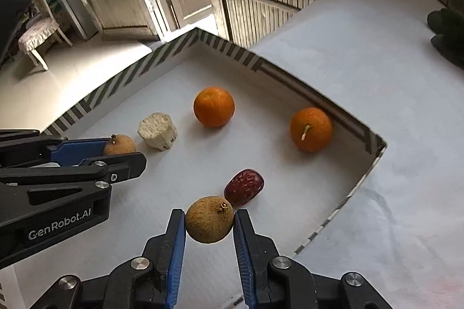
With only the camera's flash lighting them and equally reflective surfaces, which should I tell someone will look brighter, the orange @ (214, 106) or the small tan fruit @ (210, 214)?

the small tan fruit

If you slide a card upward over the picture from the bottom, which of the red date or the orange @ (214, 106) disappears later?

the orange

